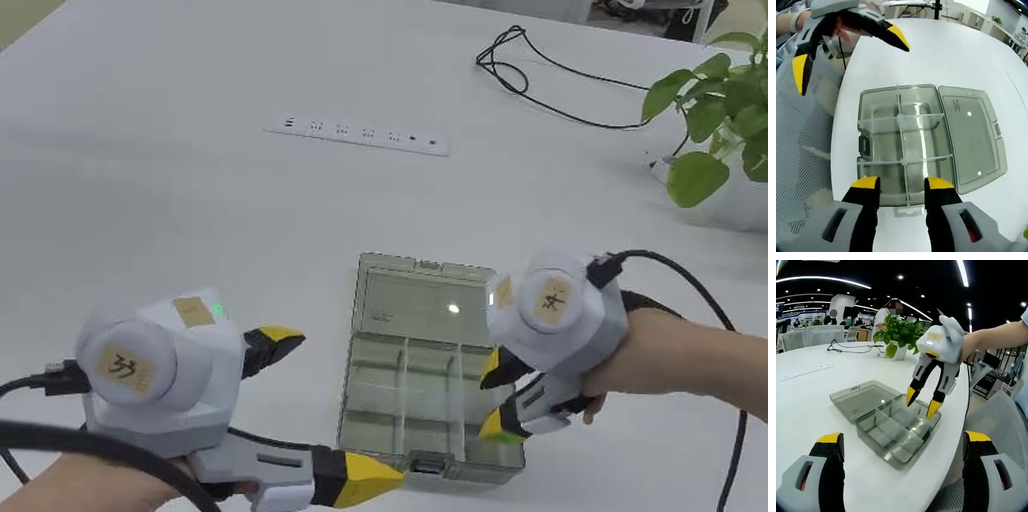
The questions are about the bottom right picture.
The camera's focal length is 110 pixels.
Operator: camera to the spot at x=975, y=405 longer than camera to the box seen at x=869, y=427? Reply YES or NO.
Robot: YES.
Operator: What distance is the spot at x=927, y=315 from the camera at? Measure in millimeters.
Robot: 4730 mm.
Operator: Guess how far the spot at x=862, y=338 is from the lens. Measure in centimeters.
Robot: 378.9 cm.
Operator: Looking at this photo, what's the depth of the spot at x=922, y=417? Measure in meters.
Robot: 0.279 m.
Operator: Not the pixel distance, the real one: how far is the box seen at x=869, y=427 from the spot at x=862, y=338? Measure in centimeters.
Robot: 429.4 cm.
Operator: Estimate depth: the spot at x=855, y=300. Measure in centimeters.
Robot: 394.0 cm.
